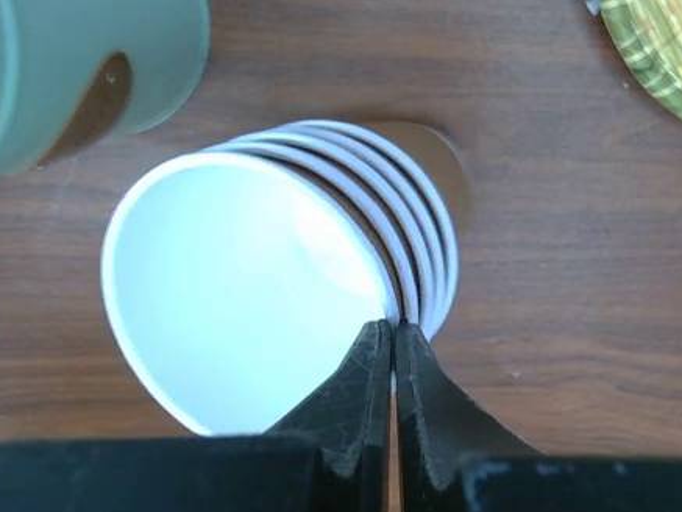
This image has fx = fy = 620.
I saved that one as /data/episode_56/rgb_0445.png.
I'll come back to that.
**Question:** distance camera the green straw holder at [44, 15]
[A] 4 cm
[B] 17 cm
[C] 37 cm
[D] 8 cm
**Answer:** B

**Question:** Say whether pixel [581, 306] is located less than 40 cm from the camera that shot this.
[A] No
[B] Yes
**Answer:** B

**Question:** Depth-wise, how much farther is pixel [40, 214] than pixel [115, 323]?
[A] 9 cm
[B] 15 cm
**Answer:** B

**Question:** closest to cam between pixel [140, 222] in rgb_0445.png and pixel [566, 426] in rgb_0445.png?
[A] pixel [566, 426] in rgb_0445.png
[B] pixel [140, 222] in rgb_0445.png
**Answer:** B

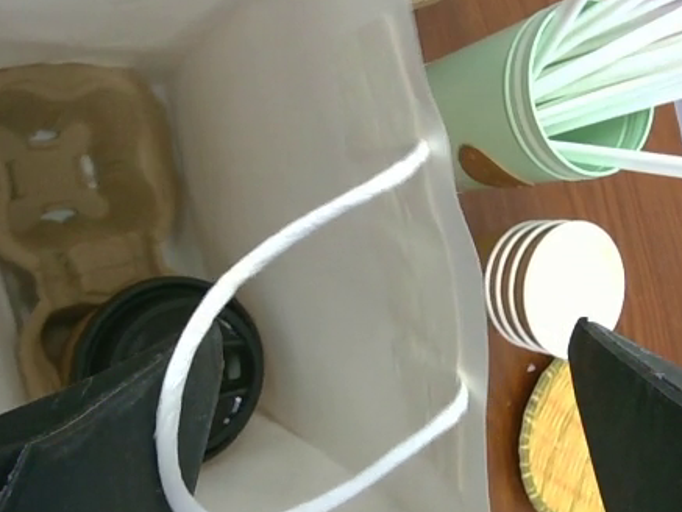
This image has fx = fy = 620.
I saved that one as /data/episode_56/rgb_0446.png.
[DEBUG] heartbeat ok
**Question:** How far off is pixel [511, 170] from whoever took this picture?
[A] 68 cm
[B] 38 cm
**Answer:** B

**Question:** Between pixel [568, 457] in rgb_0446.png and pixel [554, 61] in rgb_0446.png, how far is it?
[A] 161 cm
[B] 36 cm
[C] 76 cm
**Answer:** B

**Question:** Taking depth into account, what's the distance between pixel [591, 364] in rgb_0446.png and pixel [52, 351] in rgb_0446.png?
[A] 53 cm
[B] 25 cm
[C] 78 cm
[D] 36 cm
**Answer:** B

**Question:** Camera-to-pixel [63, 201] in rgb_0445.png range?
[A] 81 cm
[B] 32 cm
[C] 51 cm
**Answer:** B

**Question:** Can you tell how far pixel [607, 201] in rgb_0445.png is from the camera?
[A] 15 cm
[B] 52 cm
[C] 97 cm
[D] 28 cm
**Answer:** D

